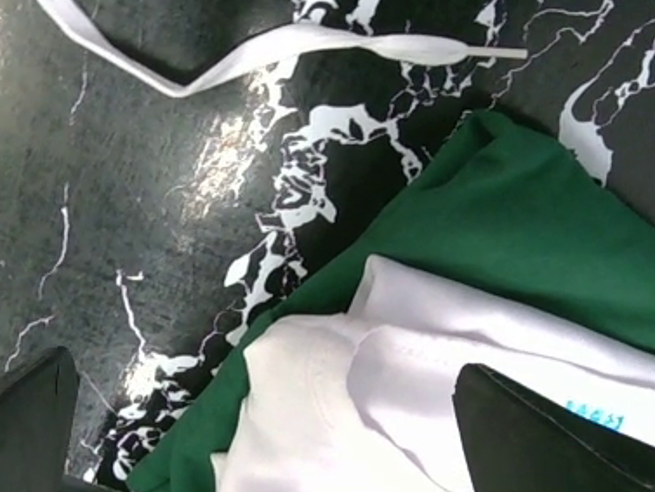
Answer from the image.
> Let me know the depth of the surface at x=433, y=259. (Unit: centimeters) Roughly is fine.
23 cm
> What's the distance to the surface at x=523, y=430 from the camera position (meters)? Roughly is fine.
0.11 m
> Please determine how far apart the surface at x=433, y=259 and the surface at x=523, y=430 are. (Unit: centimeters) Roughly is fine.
12 cm
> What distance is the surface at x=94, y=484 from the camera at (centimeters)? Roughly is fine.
31 cm
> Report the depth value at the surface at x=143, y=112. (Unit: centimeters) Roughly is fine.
23 cm
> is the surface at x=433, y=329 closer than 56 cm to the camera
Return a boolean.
true
